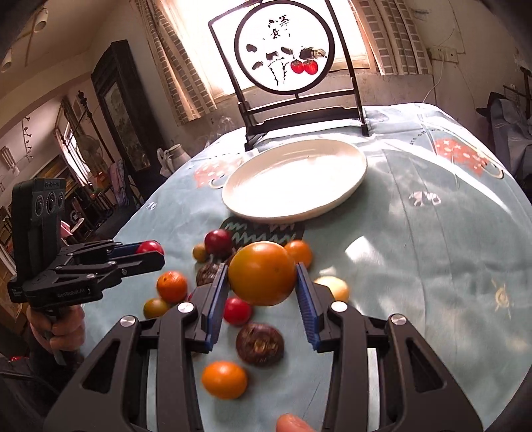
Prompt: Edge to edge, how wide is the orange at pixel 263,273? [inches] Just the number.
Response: 1.5

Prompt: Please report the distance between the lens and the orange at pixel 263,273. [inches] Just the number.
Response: 3.9

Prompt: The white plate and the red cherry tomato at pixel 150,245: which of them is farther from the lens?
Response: white plate

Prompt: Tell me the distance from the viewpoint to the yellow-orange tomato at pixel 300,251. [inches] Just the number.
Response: 8.3

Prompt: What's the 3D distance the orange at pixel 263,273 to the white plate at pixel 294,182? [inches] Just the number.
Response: 11.0

